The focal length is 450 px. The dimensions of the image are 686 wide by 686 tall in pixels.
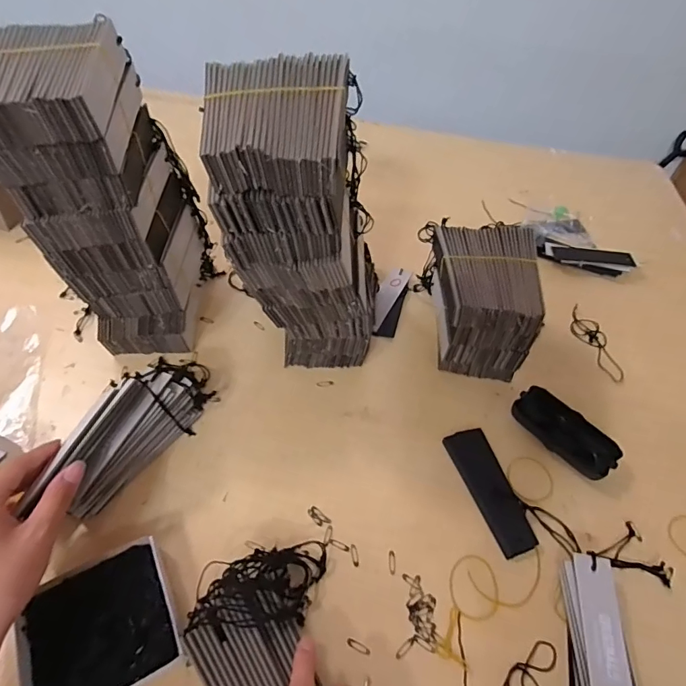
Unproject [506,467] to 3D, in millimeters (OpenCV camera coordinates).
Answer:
(171, 130, 472)

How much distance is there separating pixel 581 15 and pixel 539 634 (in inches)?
70.10

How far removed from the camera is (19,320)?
533 millimetres

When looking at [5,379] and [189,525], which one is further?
[5,379]

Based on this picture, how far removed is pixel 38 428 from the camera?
0.46m

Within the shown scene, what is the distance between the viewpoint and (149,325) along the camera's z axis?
50.0 cm

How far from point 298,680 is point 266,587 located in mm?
66

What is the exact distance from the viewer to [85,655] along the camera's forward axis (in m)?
0.33

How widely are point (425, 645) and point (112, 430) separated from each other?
1.033ft

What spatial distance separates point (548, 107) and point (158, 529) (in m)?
1.72

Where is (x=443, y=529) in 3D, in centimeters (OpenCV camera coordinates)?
(9.3, 17.3, 41.7)

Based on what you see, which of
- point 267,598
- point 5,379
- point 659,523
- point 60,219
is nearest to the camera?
point 267,598

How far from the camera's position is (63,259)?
0.41 meters

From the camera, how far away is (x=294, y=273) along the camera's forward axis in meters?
0.38

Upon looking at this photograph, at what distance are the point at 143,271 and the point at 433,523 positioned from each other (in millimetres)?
370

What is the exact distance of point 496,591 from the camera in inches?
15.35

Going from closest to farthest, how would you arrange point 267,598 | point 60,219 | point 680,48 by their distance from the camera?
point 267,598 < point 60,219 < point 680,48

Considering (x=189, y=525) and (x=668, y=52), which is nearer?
(x=189, y=525)

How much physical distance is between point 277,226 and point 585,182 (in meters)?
0.77

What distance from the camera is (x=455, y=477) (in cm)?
44.9

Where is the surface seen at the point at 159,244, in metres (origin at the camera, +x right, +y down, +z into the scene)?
(-0.182, -0.098, 0.446)

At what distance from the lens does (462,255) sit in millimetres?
488

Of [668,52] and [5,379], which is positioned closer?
[5,379]
